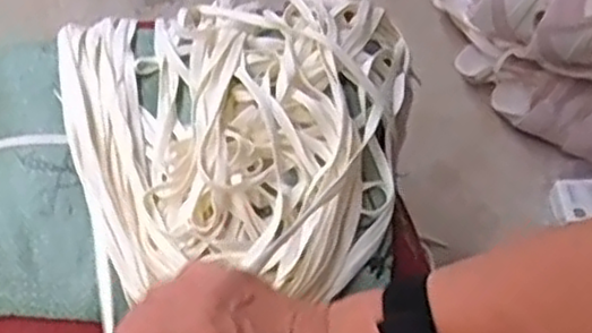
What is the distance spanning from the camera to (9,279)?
0.53 meters

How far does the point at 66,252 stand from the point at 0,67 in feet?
0.58

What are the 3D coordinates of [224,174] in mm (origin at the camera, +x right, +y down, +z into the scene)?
(-48, 6, 532)

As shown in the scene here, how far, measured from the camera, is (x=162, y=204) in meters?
0.55

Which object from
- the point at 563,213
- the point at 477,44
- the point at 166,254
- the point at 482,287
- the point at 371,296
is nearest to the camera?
the point at 482,287

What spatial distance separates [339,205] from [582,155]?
530 mm

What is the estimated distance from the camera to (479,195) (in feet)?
3.10

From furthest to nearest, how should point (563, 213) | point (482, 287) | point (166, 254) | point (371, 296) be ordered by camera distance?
point (563, 213)
point (166, 254)
point (371, 296)
point (482, 287)

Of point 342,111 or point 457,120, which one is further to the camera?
point 457,120

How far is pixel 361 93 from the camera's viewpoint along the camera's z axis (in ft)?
1.98

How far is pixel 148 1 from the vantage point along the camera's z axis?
44.56 inches

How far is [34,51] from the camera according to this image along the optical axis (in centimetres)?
62.4

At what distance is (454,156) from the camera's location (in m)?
0.96

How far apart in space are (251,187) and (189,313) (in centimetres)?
18.2

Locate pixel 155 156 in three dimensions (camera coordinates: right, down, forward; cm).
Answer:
(-10.2, -0.7, 57.2)

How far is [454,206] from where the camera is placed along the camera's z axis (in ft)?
3.07

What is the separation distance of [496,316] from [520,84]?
69.6 cm

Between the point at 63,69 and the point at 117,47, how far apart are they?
0.154 feet

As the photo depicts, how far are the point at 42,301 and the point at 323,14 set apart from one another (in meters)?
0.30

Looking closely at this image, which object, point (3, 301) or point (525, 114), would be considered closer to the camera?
point (3, 301)

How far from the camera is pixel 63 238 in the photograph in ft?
1.78

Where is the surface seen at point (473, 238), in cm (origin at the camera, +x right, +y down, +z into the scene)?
(20.2, 8.2, 91.4)

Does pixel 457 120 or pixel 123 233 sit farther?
pixel 457 120
